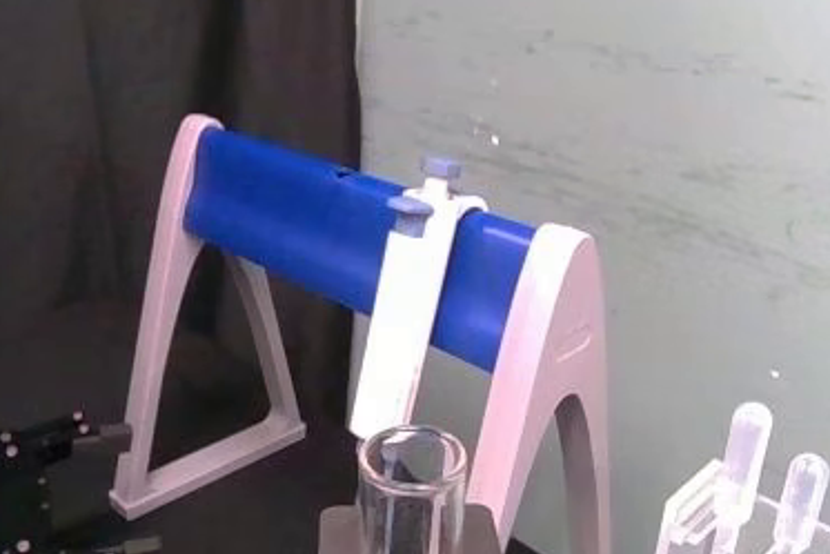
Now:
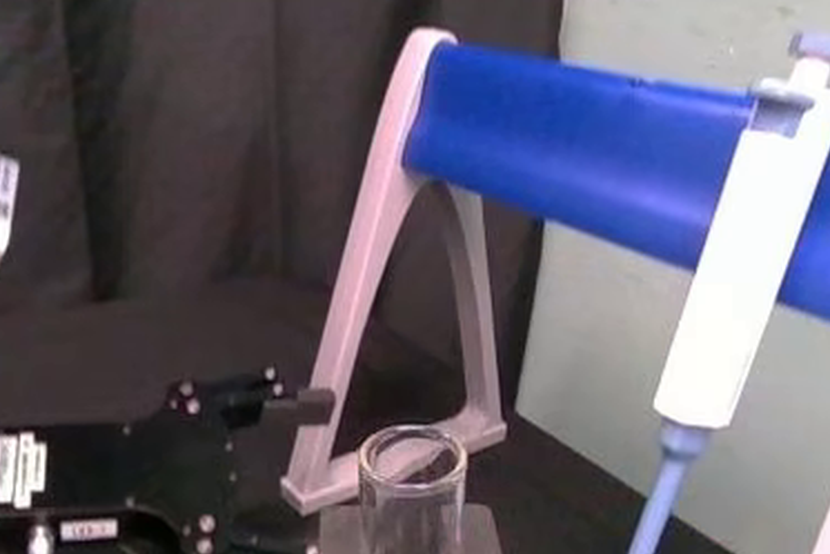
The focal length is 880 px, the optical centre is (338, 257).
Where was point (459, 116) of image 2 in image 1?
[222, 192]
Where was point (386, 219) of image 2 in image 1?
[175, 271]
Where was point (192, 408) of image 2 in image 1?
[10, 452]
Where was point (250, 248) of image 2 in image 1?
[88, 274]
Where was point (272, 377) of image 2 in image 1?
[79, 418]
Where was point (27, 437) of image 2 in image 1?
out of view
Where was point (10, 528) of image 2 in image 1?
out of view
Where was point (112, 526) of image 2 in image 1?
out of view
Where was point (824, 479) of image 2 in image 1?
hidden
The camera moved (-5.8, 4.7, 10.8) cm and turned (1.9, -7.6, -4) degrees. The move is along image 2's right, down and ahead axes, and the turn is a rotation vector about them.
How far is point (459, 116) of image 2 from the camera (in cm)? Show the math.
Match in image 1: (222, 192)
Lens distortion: small
Without the rotation = (222, 192) rotated by (-1.9, 7.6, 4) degrees = (343, 218)
Disparity in x = 343 - 459 = -116 px
Pixels from centre = 343 - 338 = 5 px
Depth = (focal length * move right - pixels from centre * move ahead) / disparity = (880 * (-5.8) - 5 * 10.8) / (-116) = (-5104 - 54) / (-116) = -5158 / (-116) = 44.5 cm
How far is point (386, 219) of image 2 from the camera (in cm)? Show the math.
Match in image 1: (175, 271)
Lens distortion: small
Without the rotation = (175, 271) rotated by (-1.9, 7.6, 4) degrees = (292, 293)
Disparity in x = 292 - 386 = -94 px
Pixels from centre = 292 - 338 = -46 px
Depth = (focal length * move right - pixels from centre * move ahead) / disparity = (880 * (-5.8) - (-46) * 10.8) / (-94) = (-5104 - (-496.8)) / (-94) = -4607.2 / (-94) = 49.0 cm
